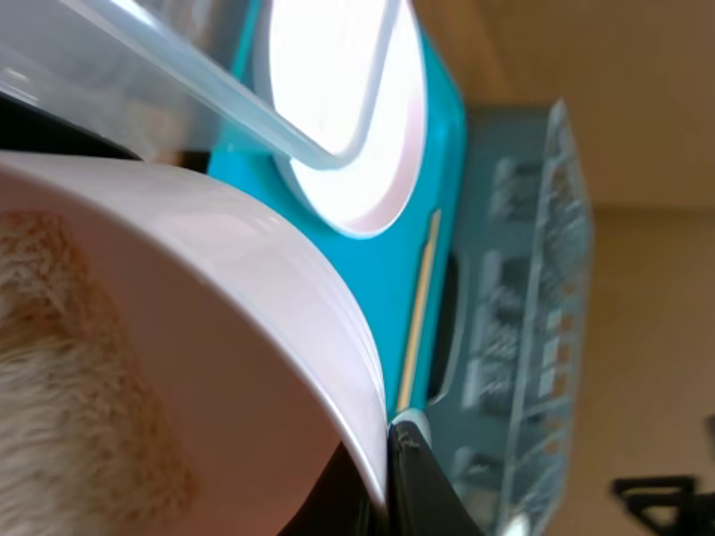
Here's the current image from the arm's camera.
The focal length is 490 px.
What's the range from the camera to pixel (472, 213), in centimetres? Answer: 48.7cm.
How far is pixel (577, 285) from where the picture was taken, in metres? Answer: 0.848m.
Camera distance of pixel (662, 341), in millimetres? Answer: 990mm.
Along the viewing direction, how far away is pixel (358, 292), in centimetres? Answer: 35.4cm.
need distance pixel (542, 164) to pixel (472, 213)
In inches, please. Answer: 3.3in.
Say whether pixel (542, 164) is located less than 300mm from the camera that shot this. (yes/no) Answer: No.
